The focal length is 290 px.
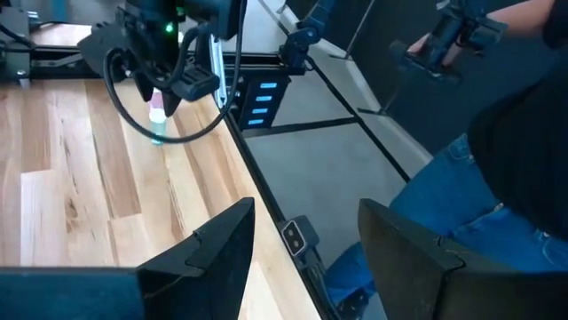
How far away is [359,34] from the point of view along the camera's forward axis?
2.669 m

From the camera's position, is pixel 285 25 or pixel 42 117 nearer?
pixel 42 117

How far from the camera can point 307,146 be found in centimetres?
185.0

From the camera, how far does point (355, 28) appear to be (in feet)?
8.867

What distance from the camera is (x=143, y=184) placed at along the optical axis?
17.19 inches

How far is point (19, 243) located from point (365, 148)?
1920 millimetres

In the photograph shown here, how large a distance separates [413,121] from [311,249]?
2160 millimetres

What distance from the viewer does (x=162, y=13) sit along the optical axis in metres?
0.309

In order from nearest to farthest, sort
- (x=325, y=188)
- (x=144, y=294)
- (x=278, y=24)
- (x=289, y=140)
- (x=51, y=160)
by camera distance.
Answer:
(x=144, y=294) → (x=51, y=160) → (x=325, y=188) → (x=289, y=140) → (x=278, y=24)

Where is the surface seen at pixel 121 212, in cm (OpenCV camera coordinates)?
(-23.0, 7.0, 39.9)

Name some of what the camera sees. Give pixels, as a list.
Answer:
- small pale bottle [159, 113]

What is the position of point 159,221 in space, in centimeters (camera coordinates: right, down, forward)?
(-18.1, 8.4, 40.8)

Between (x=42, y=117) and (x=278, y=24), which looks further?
(x=278, y=24)

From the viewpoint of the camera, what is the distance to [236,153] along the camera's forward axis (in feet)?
1.761

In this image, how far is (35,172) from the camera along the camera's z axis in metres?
0.395

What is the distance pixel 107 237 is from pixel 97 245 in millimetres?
15

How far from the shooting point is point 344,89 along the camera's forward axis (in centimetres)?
248.8

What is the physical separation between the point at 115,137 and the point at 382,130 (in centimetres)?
209.0
